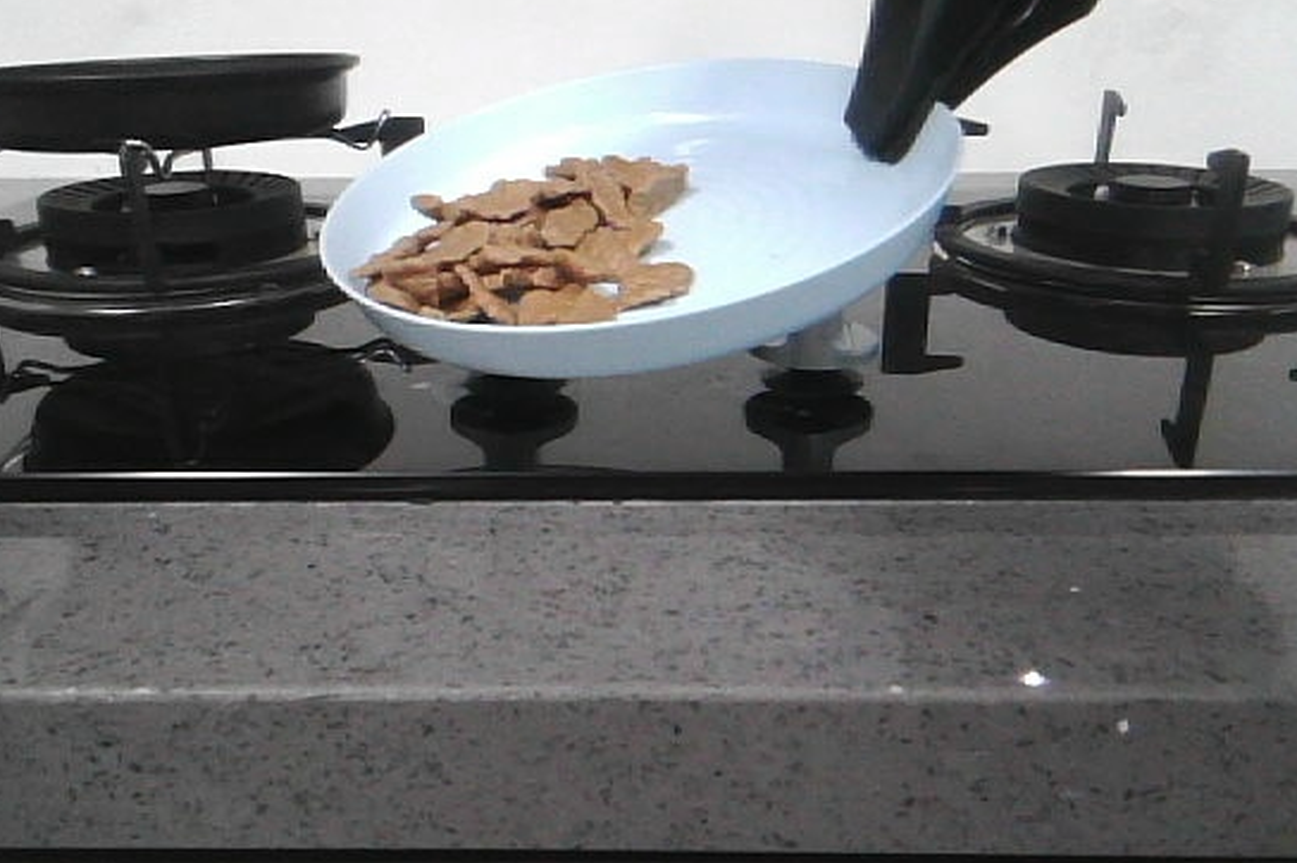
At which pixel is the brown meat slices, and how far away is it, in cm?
(575, 244), 33.0 cm
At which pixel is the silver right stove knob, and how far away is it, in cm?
(818, 346), 34.6 cm
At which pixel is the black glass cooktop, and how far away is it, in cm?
(1019, 358), 82.8 cm
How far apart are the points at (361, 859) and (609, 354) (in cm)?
13.7
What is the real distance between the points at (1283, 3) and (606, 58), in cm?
43.1
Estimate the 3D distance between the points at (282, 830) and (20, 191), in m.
0.705
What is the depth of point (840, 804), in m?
0.242
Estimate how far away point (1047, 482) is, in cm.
31.0
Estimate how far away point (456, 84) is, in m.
0.769
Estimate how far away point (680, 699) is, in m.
0.234
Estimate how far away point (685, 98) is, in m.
0.412
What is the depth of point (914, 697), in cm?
23.3
